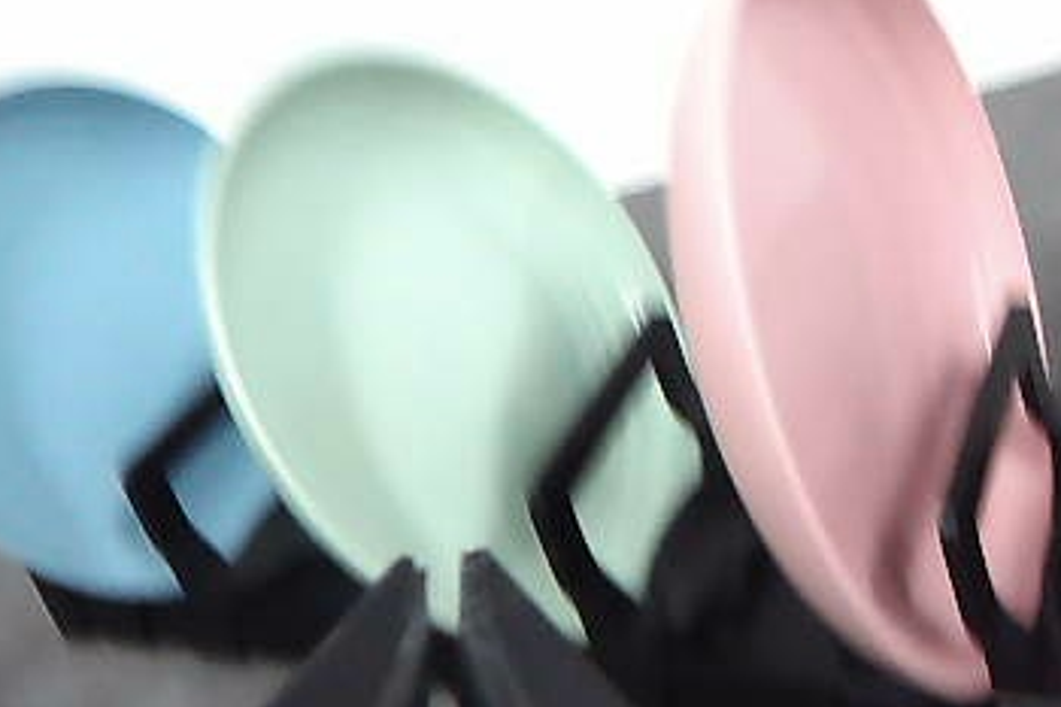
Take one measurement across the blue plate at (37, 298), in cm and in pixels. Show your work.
True size ≈ 18.6 cm
Edge pixels: (37, 570), (44, 85)
Size in the image = √((44 - 37)² + (570 - 85)²) = 485 px
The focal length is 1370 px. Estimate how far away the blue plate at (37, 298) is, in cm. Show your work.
Depth = focal length · true size / size in the image = 1370 · 18.6 / 485 = 52.5 cm
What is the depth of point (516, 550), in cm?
43.3
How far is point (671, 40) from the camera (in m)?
0.730
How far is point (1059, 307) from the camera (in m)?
0.525
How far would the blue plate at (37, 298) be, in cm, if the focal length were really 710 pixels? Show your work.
Depth = focal length · true size / size in the image = 710 · 18.6 / 485 = 27.2 cm
